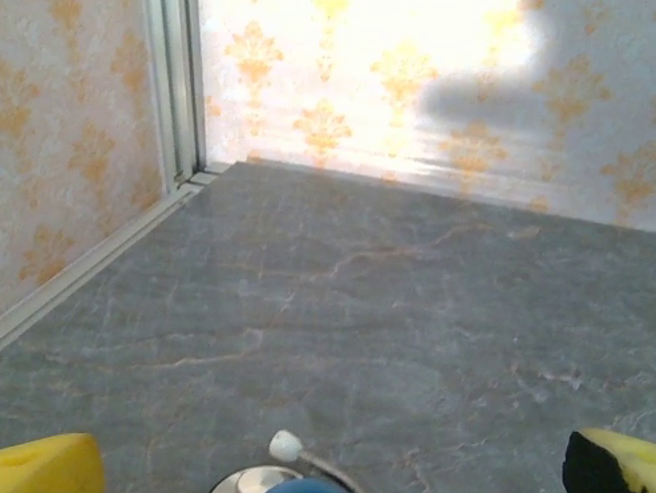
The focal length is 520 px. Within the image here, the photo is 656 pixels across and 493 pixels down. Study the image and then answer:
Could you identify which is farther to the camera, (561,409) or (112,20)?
(112,20)

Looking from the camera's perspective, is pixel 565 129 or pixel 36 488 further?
pixel 565 129

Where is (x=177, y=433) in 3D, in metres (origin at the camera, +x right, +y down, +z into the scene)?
(-0.068, 0.085, 0.232)

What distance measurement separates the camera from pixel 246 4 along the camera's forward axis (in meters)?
0.482

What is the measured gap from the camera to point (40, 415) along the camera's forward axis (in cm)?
23.6

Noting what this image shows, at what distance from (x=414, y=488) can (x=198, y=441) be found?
0.097 metres

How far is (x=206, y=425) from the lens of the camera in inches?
9.33

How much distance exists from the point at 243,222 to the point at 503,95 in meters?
0.248

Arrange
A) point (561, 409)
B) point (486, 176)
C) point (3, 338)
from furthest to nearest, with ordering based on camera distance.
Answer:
point (486, 176) → point (3, 338) → point (561, 409)

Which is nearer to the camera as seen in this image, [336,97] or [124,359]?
[124,359]

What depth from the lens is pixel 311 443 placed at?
0.232 meters

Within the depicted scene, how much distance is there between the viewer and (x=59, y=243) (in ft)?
1.355

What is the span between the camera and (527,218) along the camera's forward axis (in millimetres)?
449

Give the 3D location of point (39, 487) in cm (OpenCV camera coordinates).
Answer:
(-4.4, 3.7, 7.7)

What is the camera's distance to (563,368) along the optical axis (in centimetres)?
28.6

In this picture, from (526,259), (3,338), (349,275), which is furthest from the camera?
(526,259)

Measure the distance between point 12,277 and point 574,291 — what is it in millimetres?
396

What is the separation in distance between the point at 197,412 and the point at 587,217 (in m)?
0.394

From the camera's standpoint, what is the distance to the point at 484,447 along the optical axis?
23.6cm

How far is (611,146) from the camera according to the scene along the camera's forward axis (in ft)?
1.472

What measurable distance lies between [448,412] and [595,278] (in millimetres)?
185

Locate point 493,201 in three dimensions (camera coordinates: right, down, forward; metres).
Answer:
(0.153, -0.042, 0.489)

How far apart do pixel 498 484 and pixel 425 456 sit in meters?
0.032
